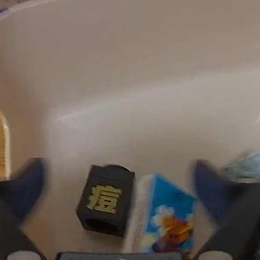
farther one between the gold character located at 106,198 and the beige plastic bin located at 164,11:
The beige plastic bin.
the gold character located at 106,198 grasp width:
1.9 centimeters.
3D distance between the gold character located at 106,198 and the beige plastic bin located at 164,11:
15.1 centimeters.
